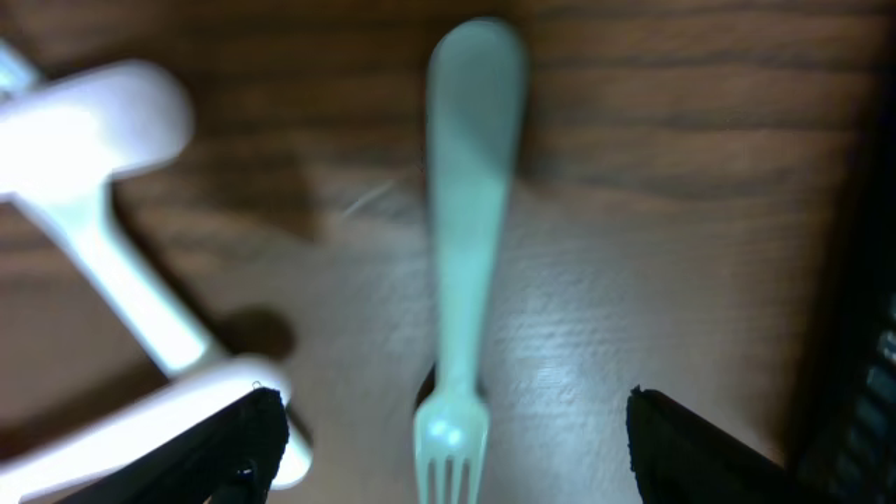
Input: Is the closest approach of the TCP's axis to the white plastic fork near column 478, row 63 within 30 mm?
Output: no
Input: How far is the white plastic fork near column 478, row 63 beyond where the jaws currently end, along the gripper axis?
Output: Looking down the gripper's axis, the fingertips are behind the white plastic fork near column 478, row 63 by 48 mm.
